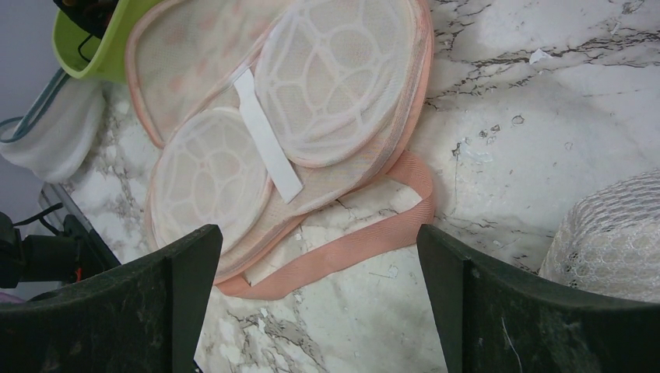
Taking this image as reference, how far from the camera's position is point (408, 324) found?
20.0 cm

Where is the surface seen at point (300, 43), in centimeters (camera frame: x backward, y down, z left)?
(-27.7, -12.0, 2.6)

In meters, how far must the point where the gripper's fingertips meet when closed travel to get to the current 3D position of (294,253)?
0.118

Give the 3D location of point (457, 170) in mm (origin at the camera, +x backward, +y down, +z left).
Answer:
(-200, -11, -74)

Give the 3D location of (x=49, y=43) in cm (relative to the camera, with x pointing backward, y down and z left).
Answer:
(-60.1, -26.3, 51.0)

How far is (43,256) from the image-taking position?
0.439m

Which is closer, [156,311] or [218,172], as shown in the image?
[156,311]

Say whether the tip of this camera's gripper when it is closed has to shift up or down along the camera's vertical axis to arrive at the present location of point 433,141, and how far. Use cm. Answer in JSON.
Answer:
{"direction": "up", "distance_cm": 4.8}

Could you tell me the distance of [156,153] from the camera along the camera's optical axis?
16.64 inches

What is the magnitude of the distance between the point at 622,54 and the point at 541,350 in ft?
0.569

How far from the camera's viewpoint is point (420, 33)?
0.192 meters

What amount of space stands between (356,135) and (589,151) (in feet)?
0.417

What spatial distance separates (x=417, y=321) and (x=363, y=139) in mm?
114

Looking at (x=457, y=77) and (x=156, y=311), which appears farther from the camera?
(x=457, y=77)

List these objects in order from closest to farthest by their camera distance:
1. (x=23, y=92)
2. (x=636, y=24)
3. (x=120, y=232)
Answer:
1. (x=636, y=24)
2. (x=120, y=232)
3. (x=23, y=92)

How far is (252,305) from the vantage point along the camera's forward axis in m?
0.276

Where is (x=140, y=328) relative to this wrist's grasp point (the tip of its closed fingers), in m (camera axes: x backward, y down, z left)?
(0.063, 0.018, 0.043)

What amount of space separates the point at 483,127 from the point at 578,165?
0.052 metres

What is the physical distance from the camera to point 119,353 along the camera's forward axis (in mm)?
78

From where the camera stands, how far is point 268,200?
0.274m

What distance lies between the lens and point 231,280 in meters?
0.286

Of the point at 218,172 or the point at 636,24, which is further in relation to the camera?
the point at 218,172

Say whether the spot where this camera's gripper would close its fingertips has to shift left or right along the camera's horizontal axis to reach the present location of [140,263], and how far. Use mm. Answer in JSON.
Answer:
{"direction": "left", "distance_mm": 49}

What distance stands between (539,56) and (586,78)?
0.089 ft

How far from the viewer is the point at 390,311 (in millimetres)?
208

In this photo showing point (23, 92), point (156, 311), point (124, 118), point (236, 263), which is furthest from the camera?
point (23, 92)

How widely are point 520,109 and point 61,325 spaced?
21.0cm
